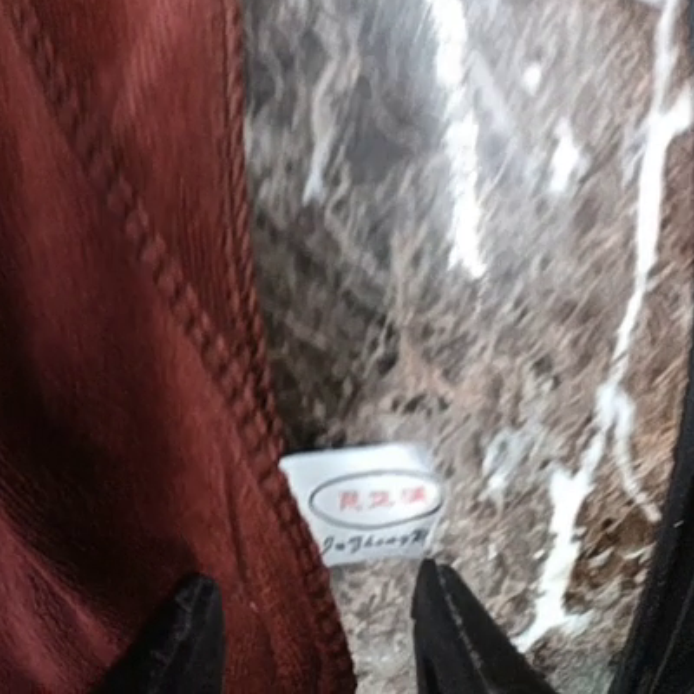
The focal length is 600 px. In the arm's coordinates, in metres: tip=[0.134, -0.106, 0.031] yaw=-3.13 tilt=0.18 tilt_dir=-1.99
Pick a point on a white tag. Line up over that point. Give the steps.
White tag: at (372, 498)
Going straight down, the gripper lands at: (311, 534)
Gap right in the picture ≈ 0.013 m
Gap up in the picture ≈ 0.004 m
Picture right, in the arm's axes = (cos(yaw), sin(yaw)) = (cos(-3.13), sin(-3.13)) = (-1.000, -0.012)
Picture up, in the arm's axes = (-sin(yaw), cos(yaw)) = (0.012, -1.000)
Move = gap right × picture right + gap up × picture up = 0.013 × (-1.000, -0.012) + 0.004 × (0.012, -1.000) = (-0.013, -0.004) m
Target = tip + move = (0.134, -0.106) + (-0.013, -0.004) = (0.121, -0.110) m
Distance to move = √((-0.013)² + (-0.004)²) = 0.014 m
Lined up to begin with (within 0.02 m)? 0.014 < 0.02, so yes
